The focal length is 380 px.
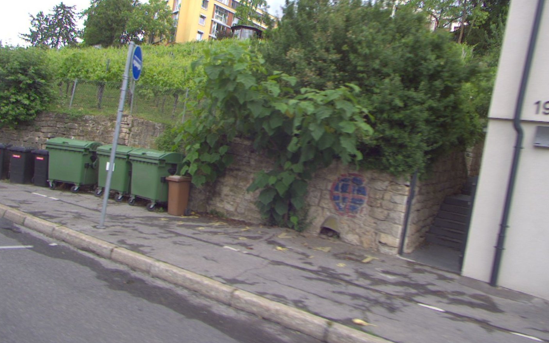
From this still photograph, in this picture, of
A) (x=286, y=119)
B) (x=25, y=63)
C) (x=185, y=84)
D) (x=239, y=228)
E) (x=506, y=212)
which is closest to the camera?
(x=506, y=212)

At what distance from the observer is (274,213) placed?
8.42 meters

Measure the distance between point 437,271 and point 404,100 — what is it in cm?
301

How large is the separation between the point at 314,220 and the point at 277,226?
2.85ft

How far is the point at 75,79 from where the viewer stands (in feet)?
46.1

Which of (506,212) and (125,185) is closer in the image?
(506,212)

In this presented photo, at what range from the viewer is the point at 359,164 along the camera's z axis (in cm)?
691

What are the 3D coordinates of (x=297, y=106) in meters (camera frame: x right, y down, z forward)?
(0.43, -1.18, 7.23)

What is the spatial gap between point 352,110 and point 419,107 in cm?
146

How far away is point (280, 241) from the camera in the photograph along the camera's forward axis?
294 inches

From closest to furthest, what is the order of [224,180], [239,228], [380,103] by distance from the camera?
[380,103], [239,228], [224,180]

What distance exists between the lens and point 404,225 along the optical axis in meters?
7.50

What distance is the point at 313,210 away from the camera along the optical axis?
331 inches

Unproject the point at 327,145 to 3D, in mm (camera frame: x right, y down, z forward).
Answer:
(862, -396, 6210)

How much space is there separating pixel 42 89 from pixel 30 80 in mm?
436

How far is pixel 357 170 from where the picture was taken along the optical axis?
7.70 m

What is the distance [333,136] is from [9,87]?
11.1m

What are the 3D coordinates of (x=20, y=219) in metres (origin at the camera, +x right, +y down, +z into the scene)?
(-4.73, 0.86, 7.10)

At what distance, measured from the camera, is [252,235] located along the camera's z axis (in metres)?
8.00

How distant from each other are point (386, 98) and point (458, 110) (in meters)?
1.95

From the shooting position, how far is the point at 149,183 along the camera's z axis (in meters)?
9.30

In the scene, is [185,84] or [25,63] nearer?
[25,63]

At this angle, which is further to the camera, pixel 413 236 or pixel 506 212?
pixel 413 236
